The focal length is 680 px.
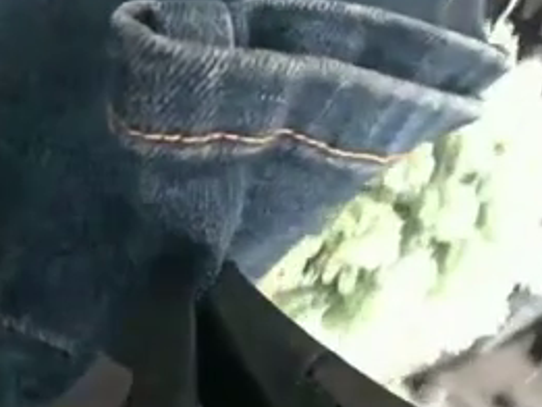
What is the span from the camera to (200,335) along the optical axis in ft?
0.296

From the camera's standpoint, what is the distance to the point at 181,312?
8.4cm

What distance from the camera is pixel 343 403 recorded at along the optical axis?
0.214 ft

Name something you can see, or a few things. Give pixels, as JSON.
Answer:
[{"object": "stitched hem", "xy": [258, 106]}]

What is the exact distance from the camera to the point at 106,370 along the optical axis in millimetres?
67

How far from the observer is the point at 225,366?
3.25 inches

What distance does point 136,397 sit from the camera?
0.062 meters
